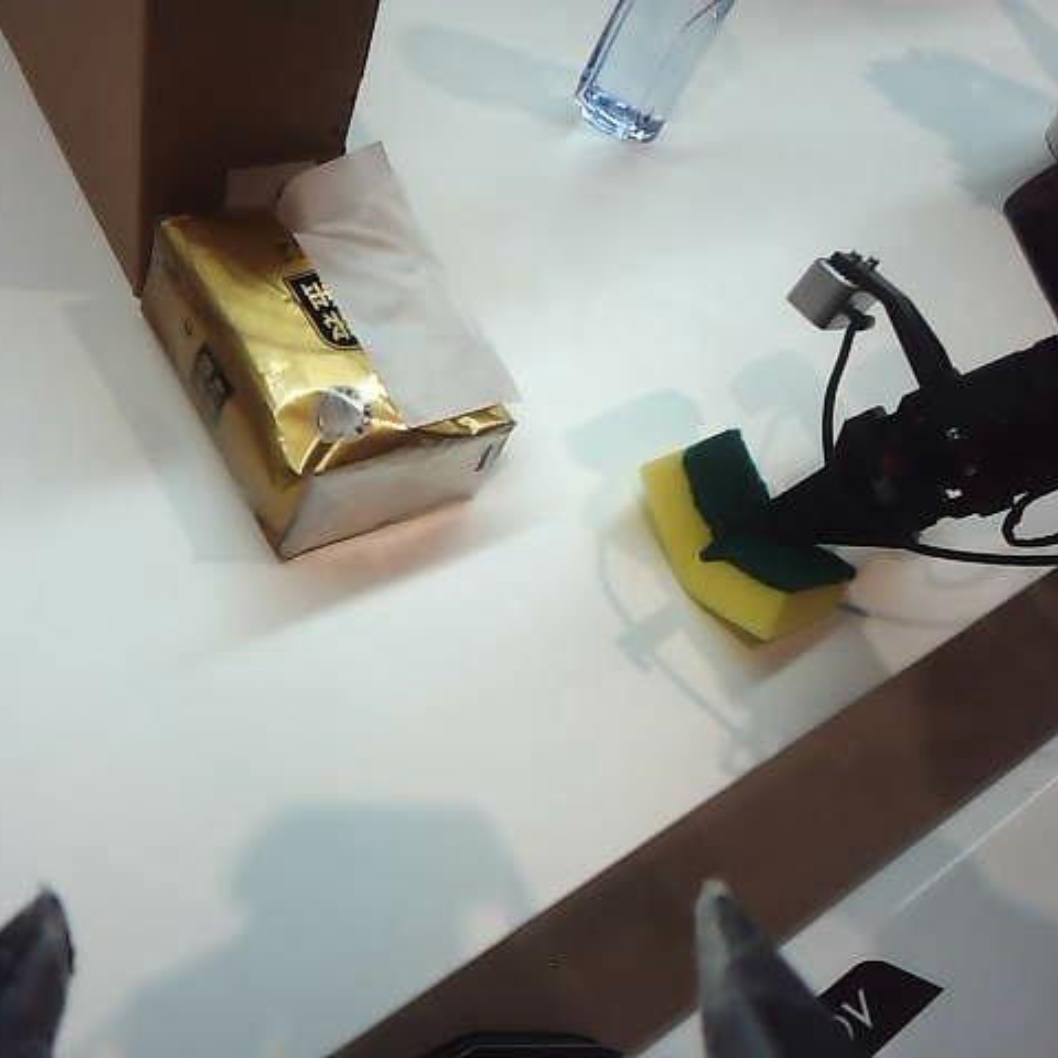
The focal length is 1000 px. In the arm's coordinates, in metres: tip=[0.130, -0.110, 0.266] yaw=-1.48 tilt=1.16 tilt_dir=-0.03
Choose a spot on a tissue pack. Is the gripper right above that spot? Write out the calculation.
Tissue pack: pixel (320, 450)
Where the gripper would land: below the picture
Error right in the picture ≈ -0.002 m
Error up in the picture ≈ 0.214 m
Picture right, in the arm's axes = (cos(yaw), sin(yaw)) = (cos(-1.48), sin(-1.48)) = (0.091, -0.996)
Picture up, in the arm's axes = (-sin(yaw), cos(yaw)) = (0.996, 0.091)
Move = error right · picture right + error up · picture up = -0.002 · (0.091, -0.996) + 0.214 · (0.996, 0.091) = (0.213, 0.021) m
New position = tip + move = (0.130, -0.110) + (0.213, 0.021) = (0.343, -0.089) m
Distance to move = √(0.213² + 0.021²) = 0.214 m
Lined up (within 0.02 m)? 0.214 ≥ 0.02, so no
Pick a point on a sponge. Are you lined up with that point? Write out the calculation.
Sponge: pixel (765, 585)
Where the gripper would land: below the picture
Error right in the picture ≈ 0.204 m
Error up in the picture ≈ 0.223 m
Picture right, in the arm's axes = (cos(yaw), sin(yaw)) = (cos(-1.48), sin(-1.48)) = (0.091, -0.996)
Picture up, in the arm's axes = (-sin(yaw), cos(yaw)) = (0.996, 0.091)
Move = error right · picture right + error up · picture up = 0.204 · (0.091, -0.996) + 0.223 · (0.996, 0.091) = (0.241, -0.183) m
New position = tip + move = (0.130, -0.110) + (0.241, -0.183) = (0.371, -0.293) m
Distance to move = √(0.241² + (-0.183)²) = 0.303 m
Lined up (within 0.02 m)? 0.303 ≥ 0.02, so no
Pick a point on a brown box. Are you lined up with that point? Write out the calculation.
Brown box: pixel (164, 98)
Where the gripper would land: below the picture
Error right in the picture ≈ -0.079 m
Error up in the picture ≈ 0.314 m
Picture right, in the arm's axes = (cos(yaw), sin(yaw)) = (cos(-1.48), sin(-1.48)) = (0.091, -0.996)
Picture up, in the arm's axes = (-sin(yaw), cos(yaw)) = (0.996, 0.091)
Move = error right · picture right + error up · picture up = -0.079 · (0.091, -0.996) + 0.314 · (0.996, 0.091) = (0.306, 0.107) m
New position = tip + move = (0.130, -0.110) + (0.306, 0.107) = (0.436, -0.003) m
Distance to move = √(0.306² + 0.107²) = 0.324 m
Lined up (within 0.02 m)? 0.324 ≥ 0.02, so no
